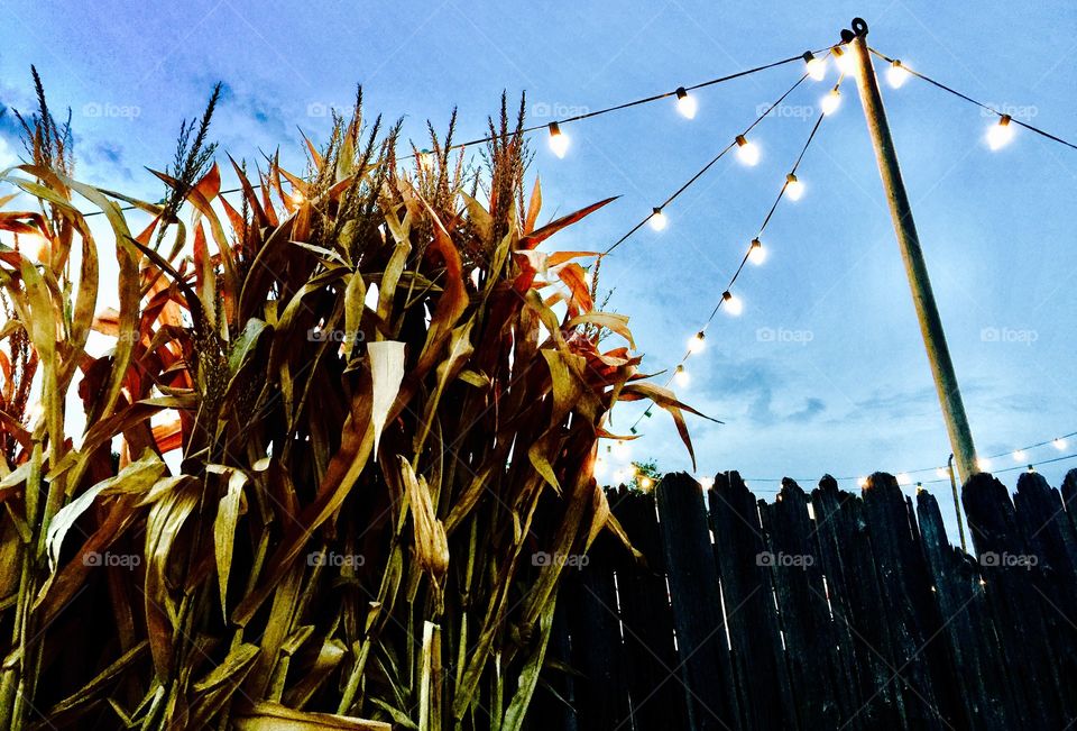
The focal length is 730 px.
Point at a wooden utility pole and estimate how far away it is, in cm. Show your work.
Location: (912, 254)
Edges: (855, 21), (969, 476)
Size in the image = sqrt((969 - 855)**2 + (476 - 21)**2) = 469 px
Physical size ~ 210.0 cm
Depth = focal length * physical size / size in the image = 730 * 210.0 / 469 = 326.9 cm
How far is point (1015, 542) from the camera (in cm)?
223.3
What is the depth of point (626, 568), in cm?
232.6
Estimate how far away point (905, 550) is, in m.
2.26
